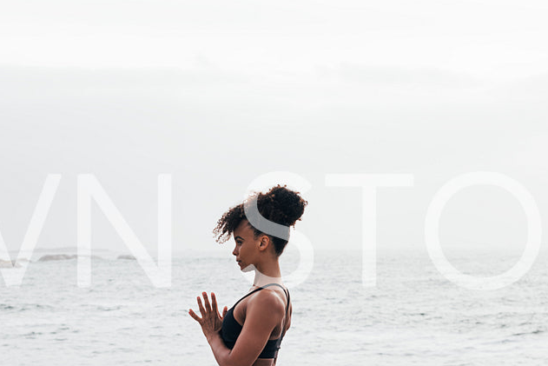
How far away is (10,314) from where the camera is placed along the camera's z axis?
108 feet

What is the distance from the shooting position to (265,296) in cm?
434

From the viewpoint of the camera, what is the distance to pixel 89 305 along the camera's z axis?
39.1m

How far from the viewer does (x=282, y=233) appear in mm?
4563

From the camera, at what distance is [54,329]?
25.9 meters

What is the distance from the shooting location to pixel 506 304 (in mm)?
35604

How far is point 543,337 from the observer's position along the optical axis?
21.7 meters

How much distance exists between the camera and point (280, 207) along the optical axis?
14.9 ft
